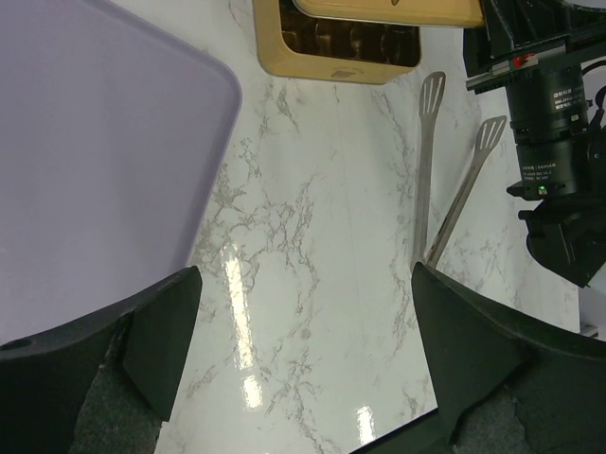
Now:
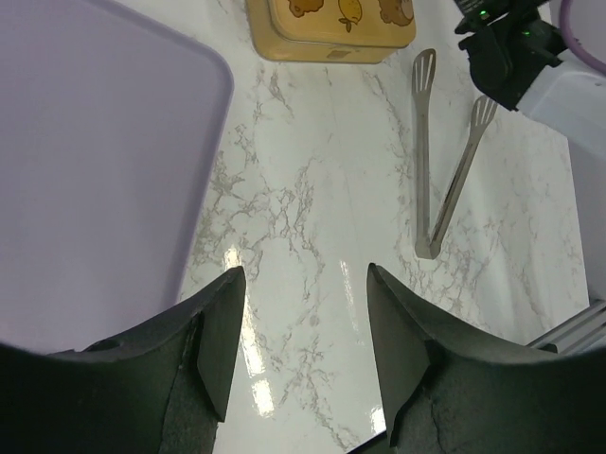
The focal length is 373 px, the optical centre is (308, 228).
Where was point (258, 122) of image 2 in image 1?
[264, 136]
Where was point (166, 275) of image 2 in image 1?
hidden
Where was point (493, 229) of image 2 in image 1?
[490, 251]
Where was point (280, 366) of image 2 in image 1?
[269, 377]
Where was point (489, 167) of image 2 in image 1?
[490, 190]
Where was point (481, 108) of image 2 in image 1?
[487, 131]
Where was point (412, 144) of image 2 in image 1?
[415, 164]
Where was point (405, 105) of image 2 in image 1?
[411, 125]
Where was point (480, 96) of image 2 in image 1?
[487, 118]
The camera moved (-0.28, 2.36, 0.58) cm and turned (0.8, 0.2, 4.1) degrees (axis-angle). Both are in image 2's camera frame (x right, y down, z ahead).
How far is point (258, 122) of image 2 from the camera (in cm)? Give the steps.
In image 1: (264, 136)
Lens distortion: small
Without the rotation = (264, 136) rotated by (-0.8, -0.2, -4.1) degrees = (257, 145)
Shift in y = 145 - 122 = 23 px
Pixels from centre = 145 - 228 = -83 px
Depth = (focal length * move down - pixels from centre * move ahead) / shift = (373 * 2.36 - (-83) * 0.58) / 23 = (880.28 - (-48.14)) / 23 = 928.42 / 23 = 40.4 cm
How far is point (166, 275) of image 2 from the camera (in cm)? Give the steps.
In image 1: hidden, so can't triangulate
Estimated depth ≈ 34.3 cm
